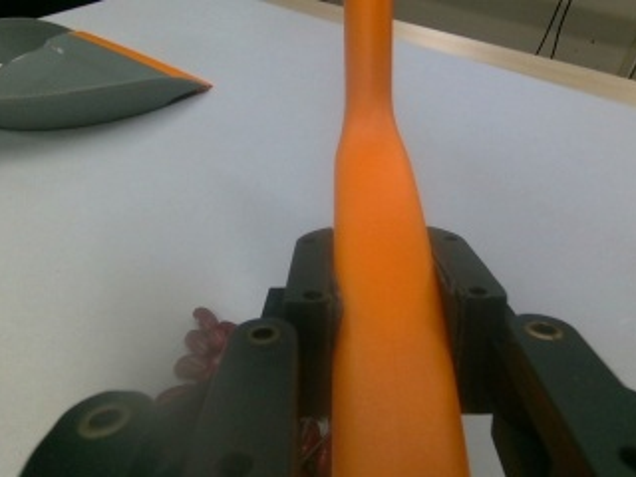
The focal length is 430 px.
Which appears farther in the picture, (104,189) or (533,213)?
(104,189)

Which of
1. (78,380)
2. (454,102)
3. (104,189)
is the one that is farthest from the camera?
(454,102)

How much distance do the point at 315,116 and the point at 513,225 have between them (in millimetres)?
149

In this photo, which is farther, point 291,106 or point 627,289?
point 291,106

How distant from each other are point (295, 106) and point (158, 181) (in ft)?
0.365

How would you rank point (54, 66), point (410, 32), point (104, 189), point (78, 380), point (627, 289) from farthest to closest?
point (410, 32) → point (54, 66) → point (104, 189) → point (627, 289) → point (78, 380)

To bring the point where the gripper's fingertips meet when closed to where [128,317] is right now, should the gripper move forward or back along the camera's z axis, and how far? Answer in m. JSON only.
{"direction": "forward", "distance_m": 0.066}

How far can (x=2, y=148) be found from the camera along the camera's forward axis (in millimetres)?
271

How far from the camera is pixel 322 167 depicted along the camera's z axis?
248 mm

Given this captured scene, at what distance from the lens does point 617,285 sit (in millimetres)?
182

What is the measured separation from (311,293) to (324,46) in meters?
0.345

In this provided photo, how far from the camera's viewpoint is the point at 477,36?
130.3 cm

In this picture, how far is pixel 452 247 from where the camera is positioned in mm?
94

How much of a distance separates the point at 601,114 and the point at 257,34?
293mm

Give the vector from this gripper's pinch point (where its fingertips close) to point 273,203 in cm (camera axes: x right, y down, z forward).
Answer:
(-3.7, -2.4, 11.5)

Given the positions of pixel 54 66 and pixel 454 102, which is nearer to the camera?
pixel 454 102

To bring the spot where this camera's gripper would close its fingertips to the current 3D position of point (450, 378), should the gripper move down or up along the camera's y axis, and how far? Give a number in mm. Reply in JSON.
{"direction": "down", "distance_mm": 18}

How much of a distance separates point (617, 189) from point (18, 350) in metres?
0.292

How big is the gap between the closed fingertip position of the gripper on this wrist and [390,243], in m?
0.026

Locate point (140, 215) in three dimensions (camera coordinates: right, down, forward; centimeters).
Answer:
(-9.0, -1.2, 22.3)

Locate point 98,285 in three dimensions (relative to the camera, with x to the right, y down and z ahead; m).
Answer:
(-0.095, 0.020, 0.191)

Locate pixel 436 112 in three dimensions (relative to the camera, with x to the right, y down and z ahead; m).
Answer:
(0.081, -0.086, 0.290)

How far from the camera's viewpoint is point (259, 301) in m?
0.181

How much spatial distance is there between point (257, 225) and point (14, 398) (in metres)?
0.115

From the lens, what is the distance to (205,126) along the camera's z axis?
285mm

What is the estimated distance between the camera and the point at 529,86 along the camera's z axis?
316mm

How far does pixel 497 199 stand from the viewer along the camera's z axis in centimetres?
22.4
